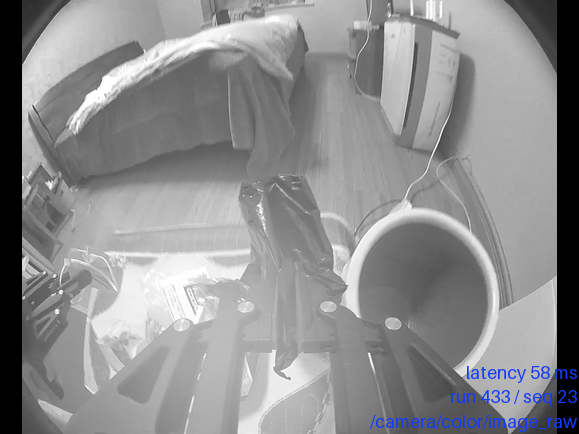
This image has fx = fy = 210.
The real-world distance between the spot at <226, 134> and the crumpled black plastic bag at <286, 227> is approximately 61.4 cm.
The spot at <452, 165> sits 65.4 cm from the camera.
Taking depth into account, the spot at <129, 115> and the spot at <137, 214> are 43.9 cm apart.
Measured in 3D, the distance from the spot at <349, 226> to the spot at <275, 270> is 50.7 cm.
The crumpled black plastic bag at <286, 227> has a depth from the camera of 12.3 cm.
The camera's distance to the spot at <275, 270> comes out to 10.1 cm.
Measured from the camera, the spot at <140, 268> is 30.0 cm away.
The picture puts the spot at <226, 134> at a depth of 62.8 cm.
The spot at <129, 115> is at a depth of 60.4 cm.
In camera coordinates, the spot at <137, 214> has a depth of 72.0 cm.
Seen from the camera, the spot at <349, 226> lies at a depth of 57.3 cm.
